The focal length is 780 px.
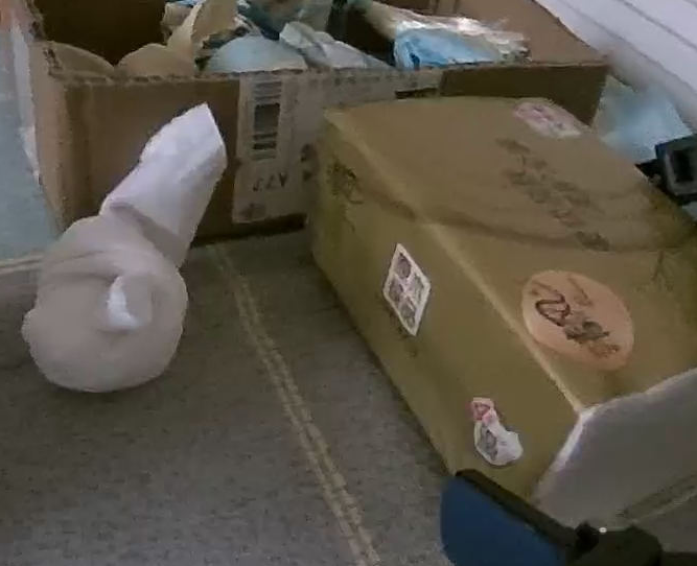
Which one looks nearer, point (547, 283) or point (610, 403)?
point (610, 403)

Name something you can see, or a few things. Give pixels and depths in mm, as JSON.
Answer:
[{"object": "closed gold box", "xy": [533, 281], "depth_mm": 185}, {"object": "open cardboard box", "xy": [157, 135], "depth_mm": 229}, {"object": "grey checked blanket", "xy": [199, 532], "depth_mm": 187}]

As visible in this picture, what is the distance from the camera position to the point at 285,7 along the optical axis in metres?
0.328

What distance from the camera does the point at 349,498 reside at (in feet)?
0.666

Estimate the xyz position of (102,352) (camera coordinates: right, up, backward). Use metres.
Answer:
(-0.064, -0.018, -0.197)

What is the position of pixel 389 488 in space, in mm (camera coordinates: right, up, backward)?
(12, -55, -207)

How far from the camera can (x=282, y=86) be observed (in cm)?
24.1

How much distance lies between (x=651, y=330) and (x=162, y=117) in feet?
0.497

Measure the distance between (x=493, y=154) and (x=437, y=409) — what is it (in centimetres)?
7.8

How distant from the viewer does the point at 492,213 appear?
20.5cm

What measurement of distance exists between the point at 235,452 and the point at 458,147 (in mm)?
109

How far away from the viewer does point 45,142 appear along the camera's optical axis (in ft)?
0.811

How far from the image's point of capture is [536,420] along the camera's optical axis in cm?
17.2

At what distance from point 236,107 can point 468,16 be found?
7.51 inches

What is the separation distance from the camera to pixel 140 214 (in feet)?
0.727

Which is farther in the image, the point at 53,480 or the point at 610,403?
the point at 53,480

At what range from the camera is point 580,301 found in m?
0.183

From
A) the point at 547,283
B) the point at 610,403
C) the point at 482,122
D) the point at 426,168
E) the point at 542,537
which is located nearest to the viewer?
the point at 542,537
